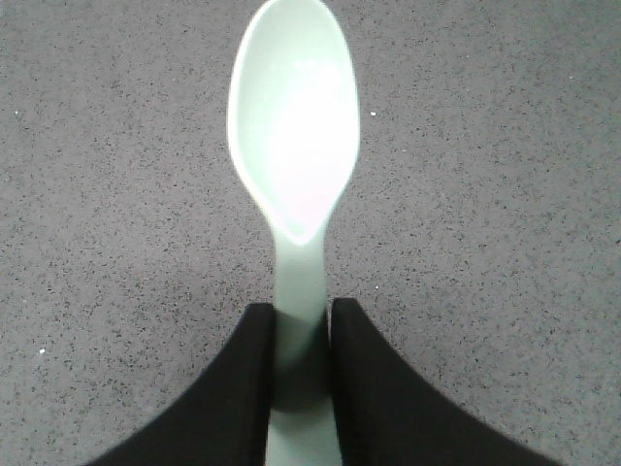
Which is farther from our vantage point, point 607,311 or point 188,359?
point 607,311

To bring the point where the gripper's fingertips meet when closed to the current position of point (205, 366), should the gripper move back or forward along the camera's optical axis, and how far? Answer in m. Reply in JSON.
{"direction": "forward", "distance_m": 0.272}

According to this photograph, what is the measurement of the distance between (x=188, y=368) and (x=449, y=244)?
255 mm

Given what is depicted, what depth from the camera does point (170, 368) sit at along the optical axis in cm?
39.1

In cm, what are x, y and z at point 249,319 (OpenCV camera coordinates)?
(-1.1, 2.3, 10.2)

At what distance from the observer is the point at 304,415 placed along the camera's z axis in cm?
11.5

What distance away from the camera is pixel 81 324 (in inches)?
15.83

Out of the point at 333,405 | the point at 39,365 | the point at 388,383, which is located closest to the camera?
the point at 388,383

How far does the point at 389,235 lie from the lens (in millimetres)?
448

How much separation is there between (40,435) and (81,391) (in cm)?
4.1

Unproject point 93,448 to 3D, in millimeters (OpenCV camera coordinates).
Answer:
(-155, 178, 366)

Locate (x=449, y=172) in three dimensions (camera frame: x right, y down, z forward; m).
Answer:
(0.148, -0.040, 0.478)

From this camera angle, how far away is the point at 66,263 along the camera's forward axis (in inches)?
16.64

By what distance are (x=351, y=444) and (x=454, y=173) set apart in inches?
16.57

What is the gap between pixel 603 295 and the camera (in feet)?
1.417

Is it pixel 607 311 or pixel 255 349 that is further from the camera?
pixel 607 311

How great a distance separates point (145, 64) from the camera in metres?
0.516

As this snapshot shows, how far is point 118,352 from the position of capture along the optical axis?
394mm

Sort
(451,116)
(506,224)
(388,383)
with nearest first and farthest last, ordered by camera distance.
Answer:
(388,383) → (506,224) → (451,116)

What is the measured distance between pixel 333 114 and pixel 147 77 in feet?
1.429

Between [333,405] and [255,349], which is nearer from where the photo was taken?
[255,349]

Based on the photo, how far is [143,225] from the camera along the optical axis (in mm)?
440

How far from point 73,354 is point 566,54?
0.587 m

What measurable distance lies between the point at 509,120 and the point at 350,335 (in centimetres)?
47.5

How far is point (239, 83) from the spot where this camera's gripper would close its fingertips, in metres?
0.065

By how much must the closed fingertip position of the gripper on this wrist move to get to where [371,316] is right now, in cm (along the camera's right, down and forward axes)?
(6.1, 6.0, 29.6)

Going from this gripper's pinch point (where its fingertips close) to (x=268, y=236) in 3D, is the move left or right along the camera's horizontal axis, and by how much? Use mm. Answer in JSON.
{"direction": "left", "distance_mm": 29}
